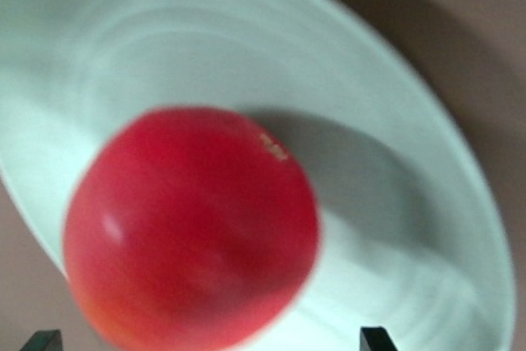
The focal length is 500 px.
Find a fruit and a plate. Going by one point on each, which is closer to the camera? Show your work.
Fruit: pixel (192, 229), depth ≈ 13.1 cm
Plate: pixel (114, 22), depth ≈ 18.1 cm
Depths: 13.1 < 18.1
Answer: fruit
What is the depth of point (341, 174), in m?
0.168
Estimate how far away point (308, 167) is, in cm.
17.5
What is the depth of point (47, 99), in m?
0.222
